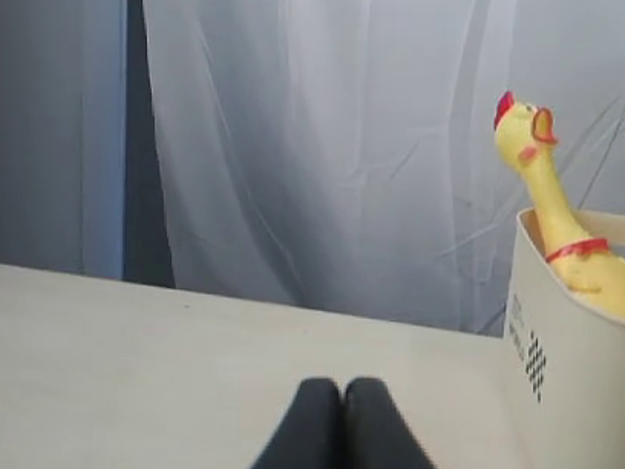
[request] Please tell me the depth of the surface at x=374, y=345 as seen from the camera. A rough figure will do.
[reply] The z-distance from the camera to the surface at x=374, y=345 is 67 centimeters.
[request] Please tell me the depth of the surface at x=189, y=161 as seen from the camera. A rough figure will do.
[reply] The z-distance from the camera to the surface at x=189, y=161 is 97 centimeters.
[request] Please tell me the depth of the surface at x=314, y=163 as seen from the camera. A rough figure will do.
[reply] The z-distance from the camera to the surface at x=314, y=163 is 86 centimeters.
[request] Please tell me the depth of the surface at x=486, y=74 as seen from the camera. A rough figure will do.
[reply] The z-distance from the camera to the surface at x=486, y=74 is 77 centimeters.
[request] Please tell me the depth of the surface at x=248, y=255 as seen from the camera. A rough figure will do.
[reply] The z-distance from the camera to the surface at x=248, y=255 is 98 centimeters.
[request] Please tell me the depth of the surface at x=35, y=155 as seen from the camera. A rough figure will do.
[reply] The z-distance from the camera to the surface at x=35, y=155 is 112 centimeters.
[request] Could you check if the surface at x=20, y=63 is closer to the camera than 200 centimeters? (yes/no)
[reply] Yes
